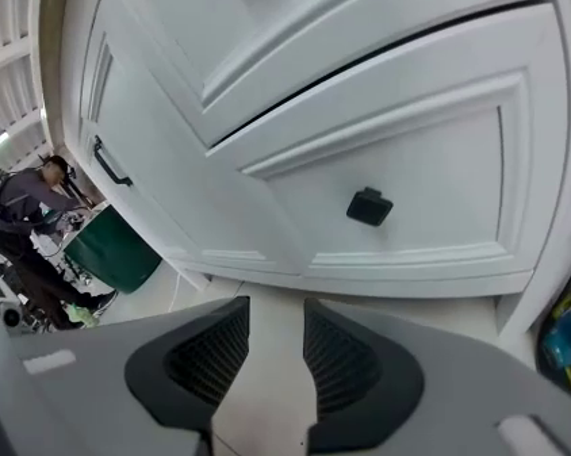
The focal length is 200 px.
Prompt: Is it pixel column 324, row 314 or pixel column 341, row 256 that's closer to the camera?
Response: Pixel column 324, row 314

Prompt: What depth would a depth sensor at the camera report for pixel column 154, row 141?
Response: 23.0 cm

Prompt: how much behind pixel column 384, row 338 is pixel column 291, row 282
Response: 28.7 cm

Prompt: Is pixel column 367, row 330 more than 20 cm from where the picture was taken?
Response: No

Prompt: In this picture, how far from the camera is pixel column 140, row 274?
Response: 121.4 cm

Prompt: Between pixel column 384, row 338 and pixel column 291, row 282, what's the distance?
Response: 29.3 cm

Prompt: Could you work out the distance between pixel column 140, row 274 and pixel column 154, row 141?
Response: 134.7 cm

